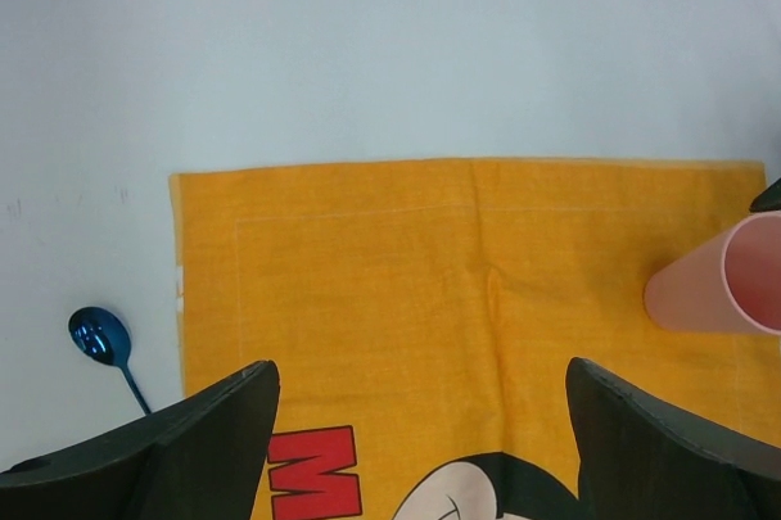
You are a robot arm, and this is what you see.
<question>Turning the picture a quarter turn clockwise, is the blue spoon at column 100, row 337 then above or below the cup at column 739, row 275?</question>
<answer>above</answer>
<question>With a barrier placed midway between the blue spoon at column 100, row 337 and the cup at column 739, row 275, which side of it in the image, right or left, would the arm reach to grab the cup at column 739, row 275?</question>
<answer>right</answer>
